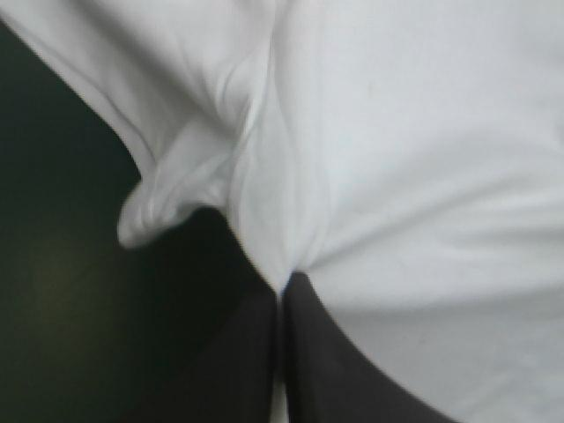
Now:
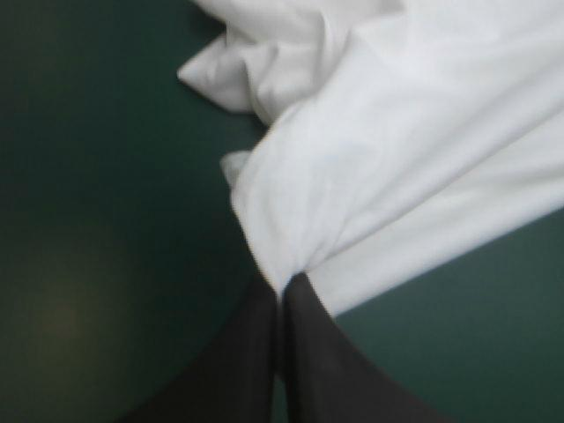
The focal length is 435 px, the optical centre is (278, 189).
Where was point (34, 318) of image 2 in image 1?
[26, 385]
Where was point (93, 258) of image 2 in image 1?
[78, 324]
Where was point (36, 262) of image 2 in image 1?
[21, 331]
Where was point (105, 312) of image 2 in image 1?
[94, 375]
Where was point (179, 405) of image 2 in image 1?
on the gripper
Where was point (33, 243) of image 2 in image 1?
[17, 313]
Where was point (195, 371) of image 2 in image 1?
on the gripper
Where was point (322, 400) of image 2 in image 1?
on the gripper
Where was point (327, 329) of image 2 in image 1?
on the gripper
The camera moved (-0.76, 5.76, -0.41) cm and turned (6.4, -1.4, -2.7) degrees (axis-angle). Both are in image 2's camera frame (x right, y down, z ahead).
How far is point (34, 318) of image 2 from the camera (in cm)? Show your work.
In image 1: (26, 385)
Lens distortion: small
Corrected for the turn = (26, 385) rotated by (-6.4, 1.4, 2.7) degrees = (16, 431)
Parallax in y = 431 - 318 = 113 px
Pixels from centre = 431 - 189 = 242 px
Depth = (focal length × move down - pixels from centre × move ahead) / parallax = (435 × 5.76 - 242 × (-0.41)) / 113 = (2505.6 - (-99.22)) / 113 = 2604.82 / 113 = 23.1 cm
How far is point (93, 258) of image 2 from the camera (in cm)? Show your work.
In image 1: (78, 324)
Lens distortion: small
Corrected for the turn = (78, 324) rotated by (-6.4, 1.4, 2.7) degrees = (75, 368)
Parallax in y = 368 - 258 = 110 px
Pixels from centre = 368 - 189 = 179 px
Depth = (focal length × move down - pixels from centre × move ahead) / parallax = (435 × 5.76 - 179 × (-0.41)) / 110 = (2505.6 - (-73.39)) / 110 = 2578.99 / 110 = 23.4 cm
